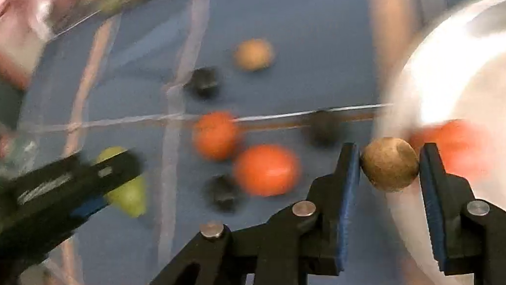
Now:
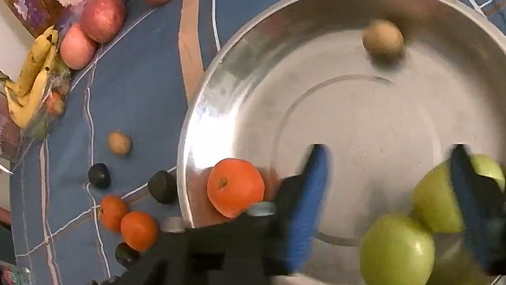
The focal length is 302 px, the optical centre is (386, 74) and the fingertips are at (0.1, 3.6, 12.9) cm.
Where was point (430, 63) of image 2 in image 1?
out of view
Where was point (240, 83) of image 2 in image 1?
[467, 46]
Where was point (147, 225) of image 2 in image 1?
[289, 167]
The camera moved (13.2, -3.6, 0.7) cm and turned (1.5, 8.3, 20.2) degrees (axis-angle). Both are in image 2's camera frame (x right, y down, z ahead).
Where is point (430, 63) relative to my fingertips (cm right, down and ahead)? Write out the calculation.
Match in image 1: out of view, so can't triangulate
Depth by eye ≈ 21.1 cm
Right of the camera = (x - centre x) * depth / focal length = (430 - 386) * 21.1 / 302 = 3.1 cm
Down from the camera = (y - centre y) * depth / focal length = (63 - 74) * 21.1 / 302 = -0.8 cm
From the fingertips = (right, down, depth) - fingertips = (3.1, -0.8, 21.1) - (0.1, 3.6, 12.9) = (3.0, -4.4, 8.2) cm
Between the fingers? no
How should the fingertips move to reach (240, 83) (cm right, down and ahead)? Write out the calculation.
Match in image 1: (467, 46)
Lens distortion: too large to triangulate
Depth by eye ≈ 21.5 cm
Right of the camera ≈ -11.4 cm
Down from the camera ≈ 0.7 cm
From the fingertips = (right, down, depth) - fingertips = (-11.4, 0.7, 21.5) - (0.1, 3.6, 12.9) = (-11.5, -2.9, 8.6) cm
Between the fingers? no
